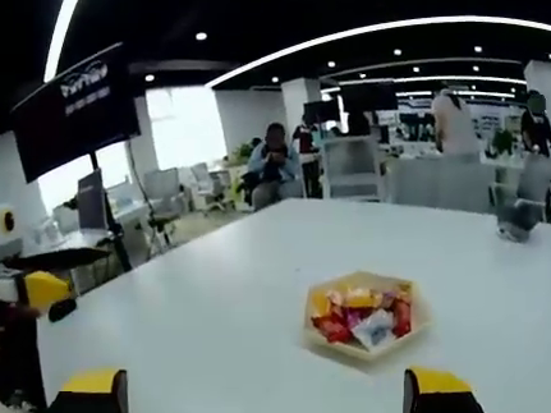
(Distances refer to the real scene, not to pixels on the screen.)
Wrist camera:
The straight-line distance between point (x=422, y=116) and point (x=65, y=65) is 653 centimetres.
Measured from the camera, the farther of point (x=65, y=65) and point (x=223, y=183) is point (x=223, y=183).
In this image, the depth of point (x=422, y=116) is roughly 526 centimetres.
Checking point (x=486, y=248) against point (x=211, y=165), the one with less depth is point (x=486, y=248).
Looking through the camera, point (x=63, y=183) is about 333 centimetres away.
